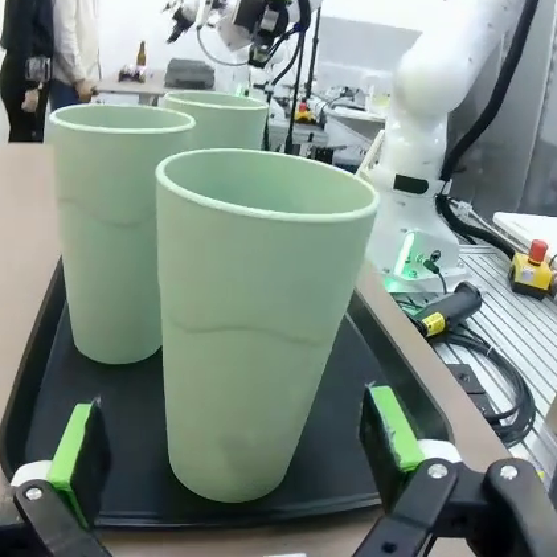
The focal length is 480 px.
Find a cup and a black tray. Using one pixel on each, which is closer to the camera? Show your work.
Cup: pixel (263, 232), depth ≈ 14.5 cm
Black tray: pixel (328, 480), depth ≈ 23.0 cm
Comparison: 14.5 < 23.0
Answer: cup
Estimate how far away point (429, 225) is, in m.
0.722
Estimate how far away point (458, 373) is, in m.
0.536
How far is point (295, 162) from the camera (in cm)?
21.6
